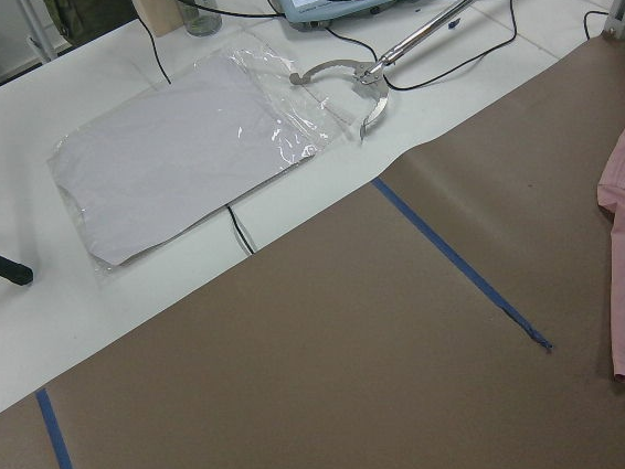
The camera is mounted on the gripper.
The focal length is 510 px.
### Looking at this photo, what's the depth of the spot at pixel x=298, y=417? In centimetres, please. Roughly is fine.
about 44 centimetres

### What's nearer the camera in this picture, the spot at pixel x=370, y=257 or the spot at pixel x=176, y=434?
the spot at pixel x=176, y=434

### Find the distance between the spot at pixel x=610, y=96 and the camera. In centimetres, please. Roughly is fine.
about 59 centimetres

